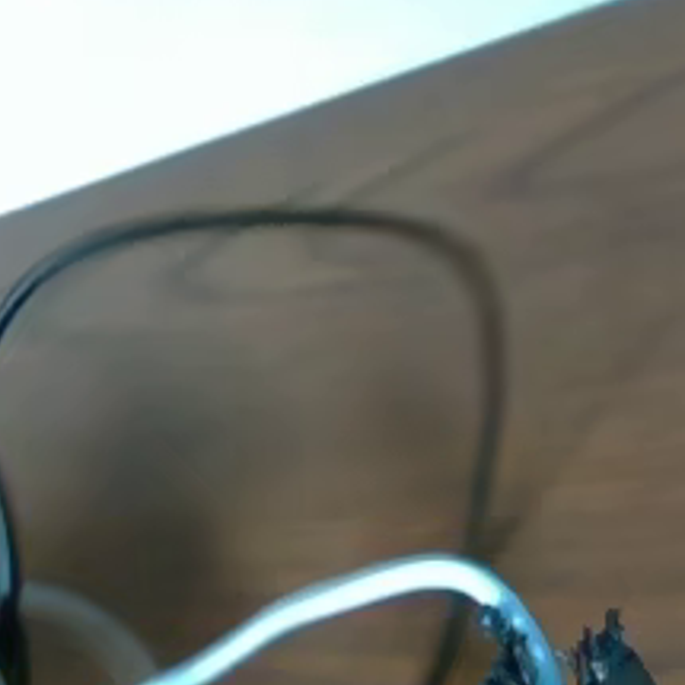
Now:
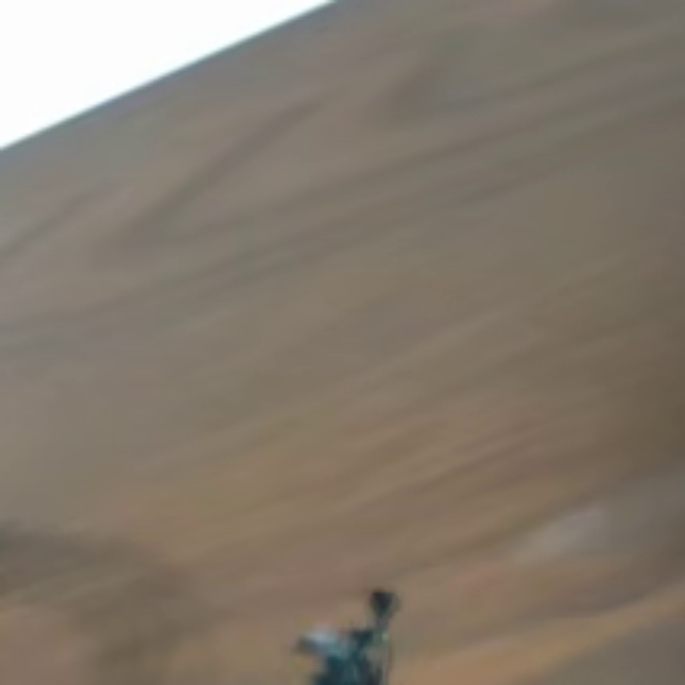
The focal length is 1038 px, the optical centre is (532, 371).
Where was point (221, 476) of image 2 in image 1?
[559, 438]
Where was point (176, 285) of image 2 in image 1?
[538, 235]
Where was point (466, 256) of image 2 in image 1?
out of view
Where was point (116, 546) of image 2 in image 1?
[447, 487]
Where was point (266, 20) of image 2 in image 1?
out of view
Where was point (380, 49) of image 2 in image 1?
out of view
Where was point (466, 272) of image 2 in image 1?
out of view
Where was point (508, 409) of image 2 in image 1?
out of view
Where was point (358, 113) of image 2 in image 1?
out of view
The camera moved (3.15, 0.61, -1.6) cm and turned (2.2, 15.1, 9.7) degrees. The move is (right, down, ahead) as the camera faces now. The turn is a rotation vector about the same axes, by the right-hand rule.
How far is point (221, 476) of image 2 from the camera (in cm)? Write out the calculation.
Same point in image 1: (559, 438)
Lens distortion: small
With the camera's turn undone = (559, 438) rotated by (-2.2, -15.1, -9.7) degrees = (297, 499)
Disparity in x = 297 − 221 = 76 px
Pixels from centre = 297 − 532 = -235 px
Depth = (focal length × move right − pixels from centre × move ahead) ÷ disparity = (1038 × 3.15 − (-235) × (-1.6)) ÷ 76 = (3269.7 − 376) ÷ 76 = 2893.7 ÷ 76 = 38.1 cm
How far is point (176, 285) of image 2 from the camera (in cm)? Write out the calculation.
Same point in image 1: (538, 235)
Lens distortion: small
With the camera's turn undone = (538, 235) rotated by (-2.2, -15.1, -9.7) degrees = (239, 296)
Disparity in x = 239 − 176 = 63 px
Pixels from centre = 239 − 532 = -293 px
Depth = (focal length × move right − pixels from centre × move ahead) ÷ disparity = (1038 × 3.15 − (-293) × (-1.6)) ÷ 63 = (3269.7 − 468.8) ÷ 63 = 2800.9 ÷ 63 = 44.5 cm
